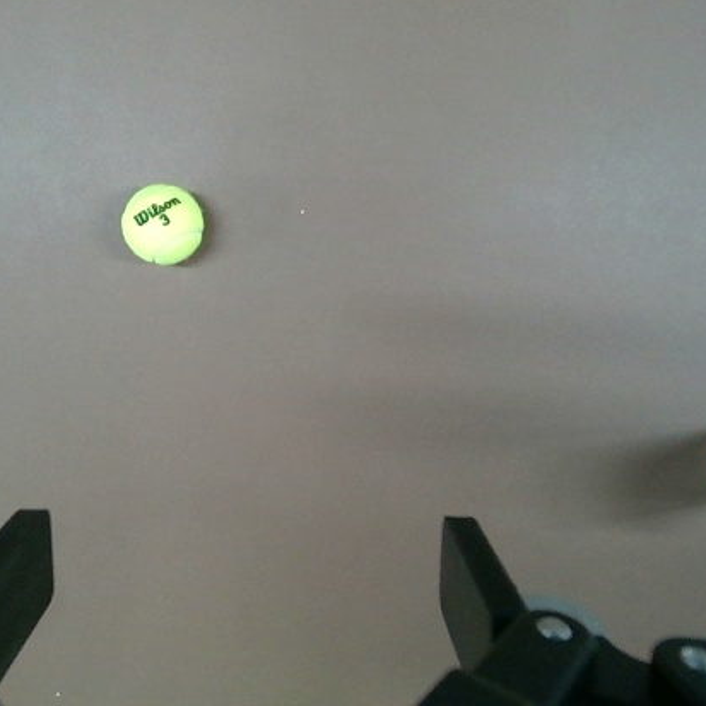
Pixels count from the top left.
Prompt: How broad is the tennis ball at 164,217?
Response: Around 6.8 cm across.

